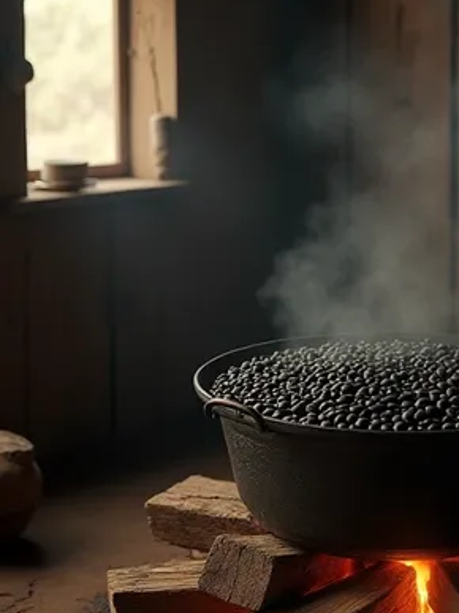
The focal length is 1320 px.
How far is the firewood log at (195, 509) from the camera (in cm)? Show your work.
Edges: (152, 533), (241, 500)
Real size ≈ 26.1 cm
Apparent size = sqrt((241 - 152)^2 + (533 - 500)^2) = 95 px
Distance from the camera = focal length * real size / apparent size = 1320 * 26.1 / 95 = 362.7 cm
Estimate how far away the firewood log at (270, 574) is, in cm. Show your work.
Edges: (216, 539), (350, 577)
Real size ≈ 33.1 cm
Apparent size = sqrt((350 - 216)^2 + (577 - 539)^2) = 139 px
Distance from the camera = focal length * real size / apparent size = 1320 * 33.1 / 139 = 314.3 cm
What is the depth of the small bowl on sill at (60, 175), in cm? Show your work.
Edges: (33, 182), (88, 182)
Real size ≈ 19.3 cm
Apparent size = 88 - 33 = 55 px
Distance from the camera = focal length * real size / apparent size = 1320 * 19.3 / 55 = 463.2 cm
